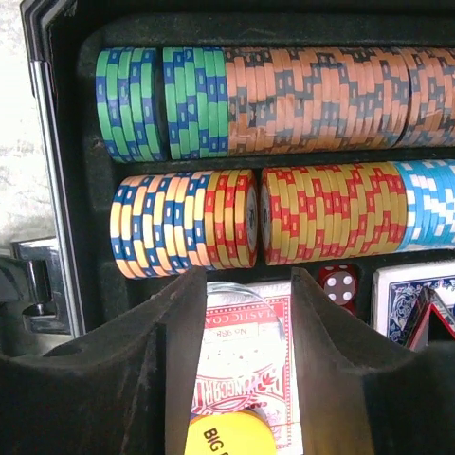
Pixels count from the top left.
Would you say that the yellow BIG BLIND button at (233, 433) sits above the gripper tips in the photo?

No.

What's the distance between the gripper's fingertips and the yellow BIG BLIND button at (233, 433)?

8.1 centimetres.

